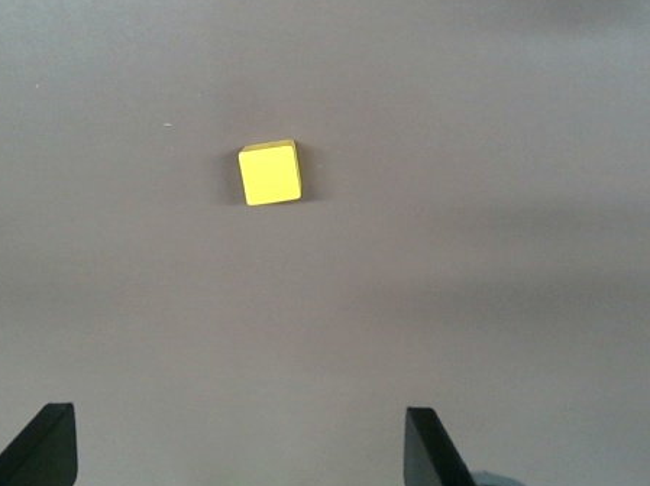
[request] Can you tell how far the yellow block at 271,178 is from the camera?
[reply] 50.7 cm
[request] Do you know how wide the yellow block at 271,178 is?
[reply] 5.0 cm
